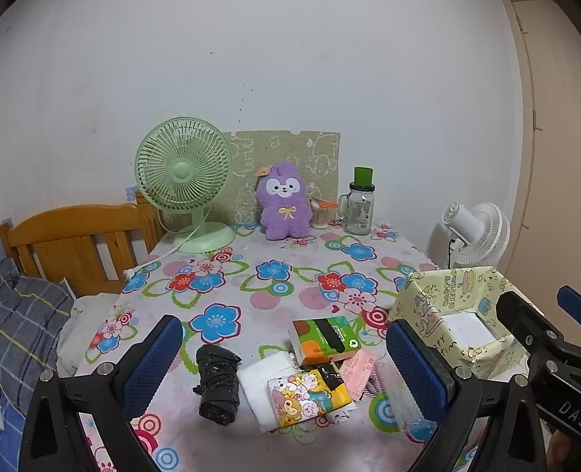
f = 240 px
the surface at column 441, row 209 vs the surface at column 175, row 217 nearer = The surface at column 175, row 217
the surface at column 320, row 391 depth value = 0.202 m
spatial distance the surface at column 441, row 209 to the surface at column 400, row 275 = 0.570 m
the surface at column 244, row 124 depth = 0.646 m
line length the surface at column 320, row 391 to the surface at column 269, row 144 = 0.642 m
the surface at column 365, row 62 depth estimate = 0.612 m
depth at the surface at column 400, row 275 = 0.475 m
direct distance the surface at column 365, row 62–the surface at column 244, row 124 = 0.441 m
